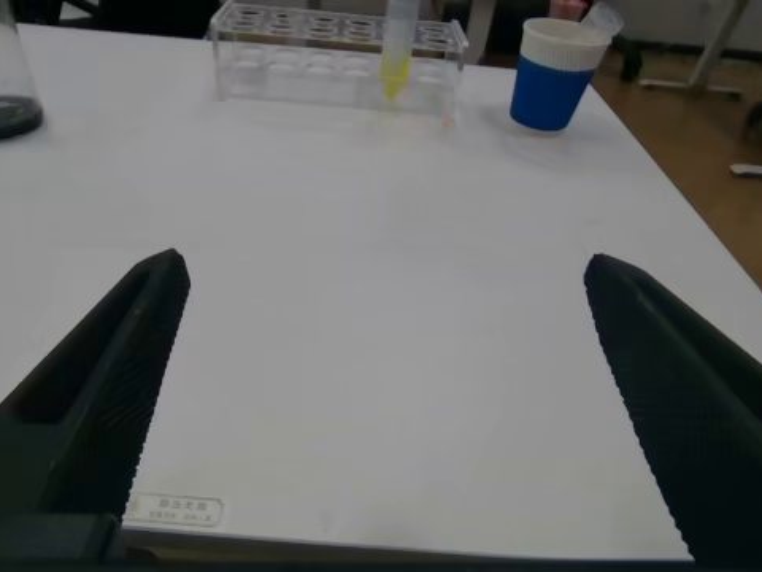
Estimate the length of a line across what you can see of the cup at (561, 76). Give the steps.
True span ≈ 6.3 cm
Edge pixels: (518, 70), (589, 81)
Apparent span = √((589 − 518)² + (81 − 70)²) = 72 px
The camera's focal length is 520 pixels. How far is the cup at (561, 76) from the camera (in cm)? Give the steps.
Distance = focal length × true span ÷ apparent span = 520 × 6.3 ÷ 72 = 45.5 cm
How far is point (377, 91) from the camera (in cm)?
52.3
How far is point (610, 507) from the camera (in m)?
0.229
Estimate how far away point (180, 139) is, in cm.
45.4
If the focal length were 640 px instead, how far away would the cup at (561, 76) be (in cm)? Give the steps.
Distance = focal length × true span ÷ apparent span = 640 × 6.3 ÷ 72 = 56.0 cm
